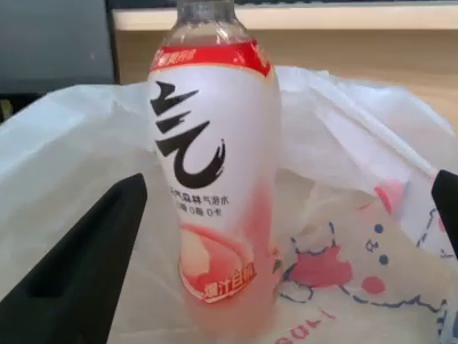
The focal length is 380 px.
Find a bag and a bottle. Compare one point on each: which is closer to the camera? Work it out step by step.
Bag: pixel (378, 327), depth ≈ 24.6 cm
Bottle: pixel (211, 81), depth ≈ 15.8 cm
Compare the depths: 15.8 < 24.6
Closer: bottle
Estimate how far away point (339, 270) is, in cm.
28.2
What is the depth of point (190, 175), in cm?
17.7
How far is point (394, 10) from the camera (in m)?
0.323
